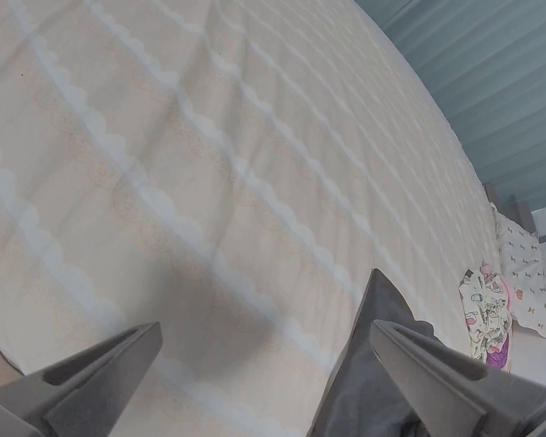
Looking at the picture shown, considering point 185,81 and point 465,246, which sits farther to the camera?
point 465,246

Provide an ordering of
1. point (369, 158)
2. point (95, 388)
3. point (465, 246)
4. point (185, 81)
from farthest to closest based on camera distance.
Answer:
point (465, 246)
point (369, 158)
point (185, 81)
point (95, 388)

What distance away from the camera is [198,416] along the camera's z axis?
0.122m

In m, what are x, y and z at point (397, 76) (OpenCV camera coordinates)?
(0.404, -0.452, 0.615)

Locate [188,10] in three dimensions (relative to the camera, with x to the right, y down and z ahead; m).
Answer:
(-0.102, -0.256, 0.211)

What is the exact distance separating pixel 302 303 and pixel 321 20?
59.3 centimetres

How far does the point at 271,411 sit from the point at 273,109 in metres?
0.284

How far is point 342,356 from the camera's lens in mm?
200

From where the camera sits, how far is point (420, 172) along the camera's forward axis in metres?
0.438

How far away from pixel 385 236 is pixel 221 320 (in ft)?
0.781

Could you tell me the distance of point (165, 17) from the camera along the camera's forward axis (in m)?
0.193

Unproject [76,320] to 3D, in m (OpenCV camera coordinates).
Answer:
(-0.116, 0.061, 0.103)

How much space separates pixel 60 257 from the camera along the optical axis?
0.346 feet

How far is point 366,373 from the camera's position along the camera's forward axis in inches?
7.67

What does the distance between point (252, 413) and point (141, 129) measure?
231 millimetres

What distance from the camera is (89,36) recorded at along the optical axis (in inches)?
5.50

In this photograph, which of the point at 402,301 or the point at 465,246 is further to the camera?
the point at 465,246

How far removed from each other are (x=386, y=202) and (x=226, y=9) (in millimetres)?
362

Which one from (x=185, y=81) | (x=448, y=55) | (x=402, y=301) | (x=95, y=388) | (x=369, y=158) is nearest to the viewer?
(x=95, y=388)

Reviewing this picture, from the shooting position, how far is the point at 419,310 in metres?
0.302

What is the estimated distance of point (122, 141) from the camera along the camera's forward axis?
143mm

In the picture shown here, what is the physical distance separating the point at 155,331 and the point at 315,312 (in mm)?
145

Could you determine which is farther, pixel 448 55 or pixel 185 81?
pixel 448 55
